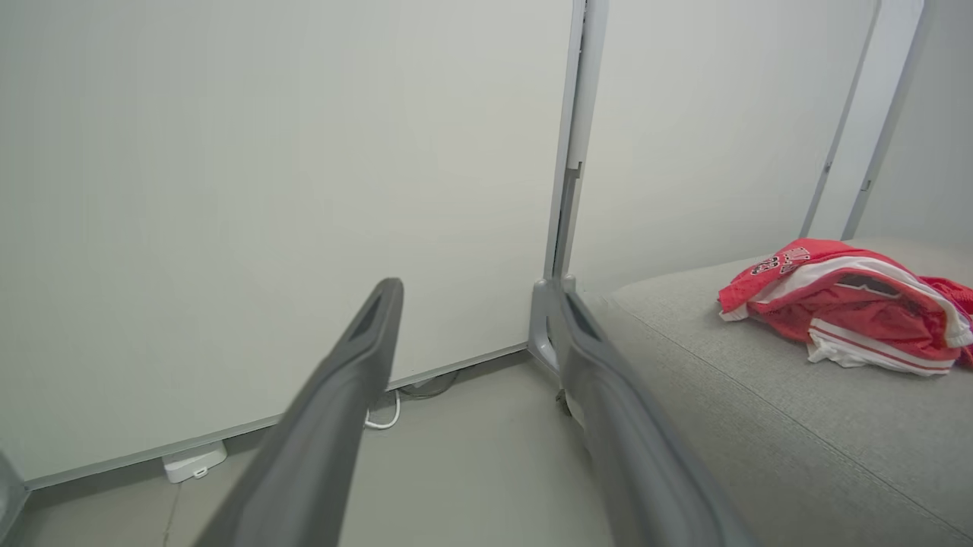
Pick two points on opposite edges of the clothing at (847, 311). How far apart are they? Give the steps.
Real size ≈ 12.6 cm
Endpoints: (840, 364), (857, 248)
Size in pixels = √((857 − 840)² + (364 − 248)²) = 117 px
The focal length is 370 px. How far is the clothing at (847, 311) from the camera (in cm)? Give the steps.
Depth = focal length × real size ÷ size in pixels = 370 × 12.6 ÷ 117 = 39.8 cm
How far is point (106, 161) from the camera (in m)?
0.44
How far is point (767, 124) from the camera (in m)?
1.03
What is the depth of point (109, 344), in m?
0.51
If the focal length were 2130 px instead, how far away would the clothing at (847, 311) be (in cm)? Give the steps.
Depth = focal length × real size ÷ size in pixels = 2130 × 12.6 ÷ 117 = 229.4 cm
